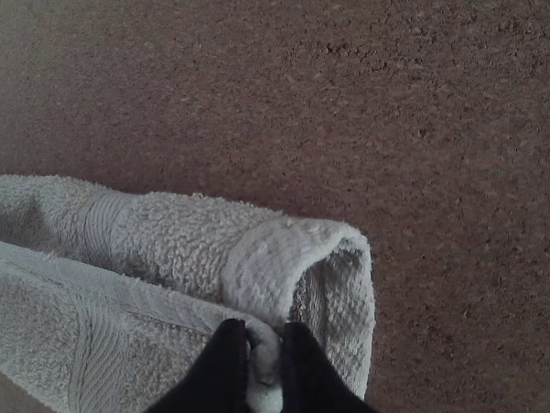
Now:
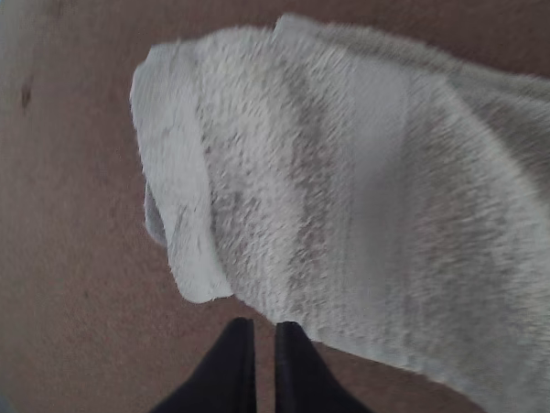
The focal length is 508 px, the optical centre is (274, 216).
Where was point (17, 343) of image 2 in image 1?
out of view
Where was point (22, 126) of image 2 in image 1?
out of view
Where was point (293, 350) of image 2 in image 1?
on the gripper
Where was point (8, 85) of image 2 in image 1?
out of view
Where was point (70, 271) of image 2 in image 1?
out of view
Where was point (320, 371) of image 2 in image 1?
on the gripper
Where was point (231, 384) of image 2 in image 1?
on the gripper
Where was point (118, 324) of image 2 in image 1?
out of view
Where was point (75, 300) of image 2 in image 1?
out of view
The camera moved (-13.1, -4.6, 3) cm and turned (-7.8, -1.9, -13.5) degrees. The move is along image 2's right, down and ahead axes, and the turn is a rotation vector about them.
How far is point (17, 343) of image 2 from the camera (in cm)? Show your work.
Match in image 1: out of view, so can't triangulate
Estimated depth ≈ 31.4 cm
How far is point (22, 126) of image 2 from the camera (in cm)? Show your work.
Match in image 1: out of view, so can't triangulate
Estimated depth ≈ 30.3 cm
